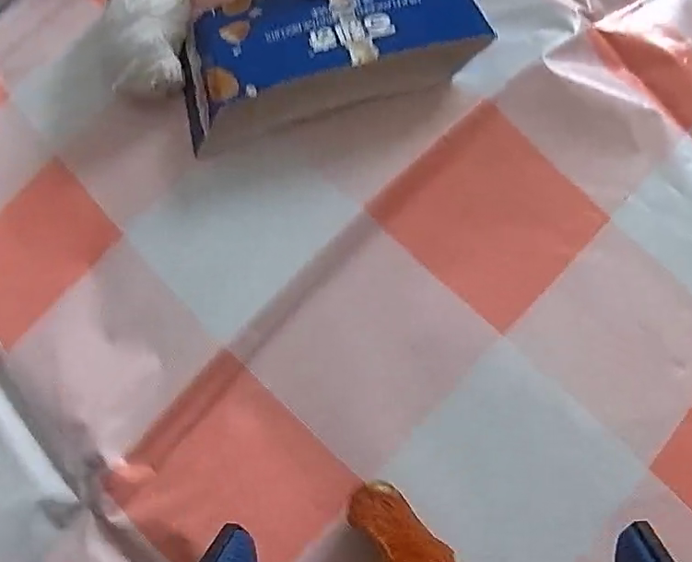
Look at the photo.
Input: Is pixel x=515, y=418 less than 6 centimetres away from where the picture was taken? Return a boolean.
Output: false
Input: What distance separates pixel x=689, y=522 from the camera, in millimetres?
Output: 130 millimetres
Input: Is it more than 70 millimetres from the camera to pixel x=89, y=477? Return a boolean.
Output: true
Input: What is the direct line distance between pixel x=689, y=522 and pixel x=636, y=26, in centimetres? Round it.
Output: 19 centimetres
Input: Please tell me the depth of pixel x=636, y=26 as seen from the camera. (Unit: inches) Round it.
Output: 8 inches
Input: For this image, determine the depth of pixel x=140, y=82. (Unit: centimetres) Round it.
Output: 18 centimetres
